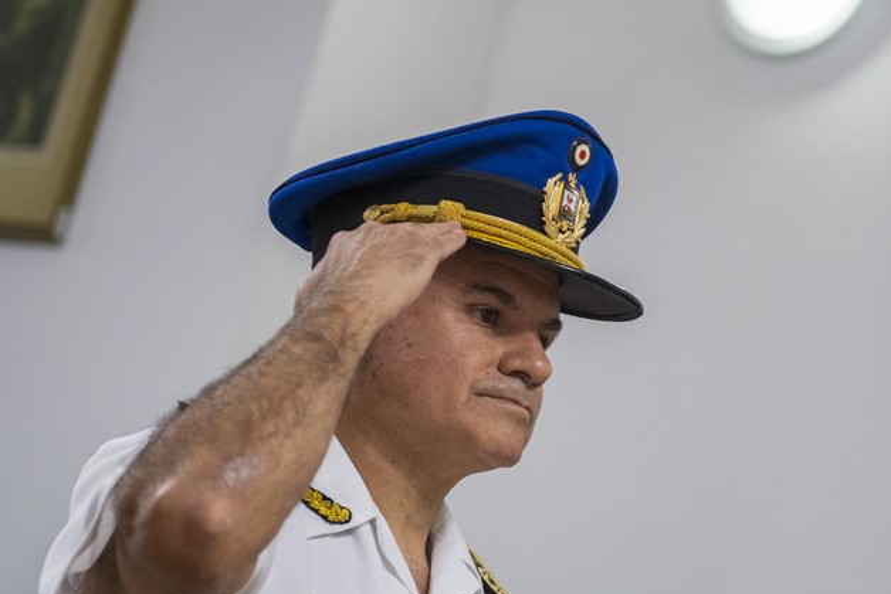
To grasp the gold cap badge at (565, 210), the gripper must open about 4 cm.
Out of the blue cap crown at (477, 185) and the gold cap badge at (565, 210), the one that is bigger in person is the blue cap crown.
The distance separating the blue cap crown at (477, 185) and the gold chin cord at (478, 228) is roughly 5 cm.
